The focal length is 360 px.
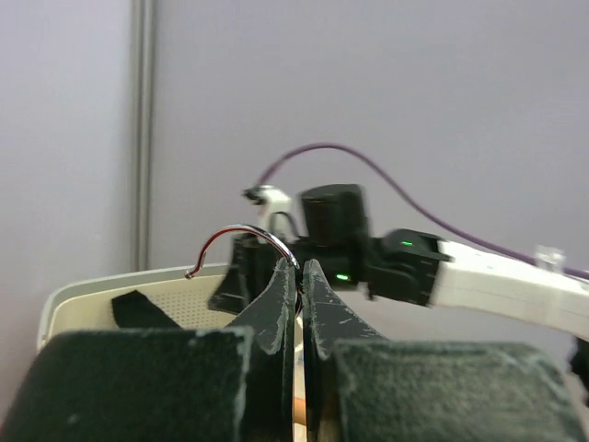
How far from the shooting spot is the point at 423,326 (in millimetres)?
749

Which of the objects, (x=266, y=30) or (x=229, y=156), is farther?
(x=229, y=156)

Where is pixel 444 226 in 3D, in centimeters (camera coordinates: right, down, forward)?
(27.2, 1.0, 66.8)

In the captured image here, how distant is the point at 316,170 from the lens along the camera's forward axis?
0.69 m

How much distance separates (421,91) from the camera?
605 mm

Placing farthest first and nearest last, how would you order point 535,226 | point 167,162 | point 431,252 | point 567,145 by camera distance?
1. point 167,162
2. point 535,226
3. point 567,145
4. point 431,252

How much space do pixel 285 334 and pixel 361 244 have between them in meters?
0.31

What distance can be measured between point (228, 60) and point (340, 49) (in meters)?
0.20

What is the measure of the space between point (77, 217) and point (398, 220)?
23.51 inches

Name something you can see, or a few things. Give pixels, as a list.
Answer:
- hanger hook [264,234]

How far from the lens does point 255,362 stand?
0.04m

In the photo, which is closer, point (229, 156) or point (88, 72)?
point (88, 72)

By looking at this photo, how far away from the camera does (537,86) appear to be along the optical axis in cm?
56.5

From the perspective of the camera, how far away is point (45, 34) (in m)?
0.50

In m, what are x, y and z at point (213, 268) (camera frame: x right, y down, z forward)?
(-0.172, 0.093, 0.720)

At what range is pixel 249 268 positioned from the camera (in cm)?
42.9

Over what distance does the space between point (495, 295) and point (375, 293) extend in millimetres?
116

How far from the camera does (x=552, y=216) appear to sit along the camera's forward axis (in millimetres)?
625
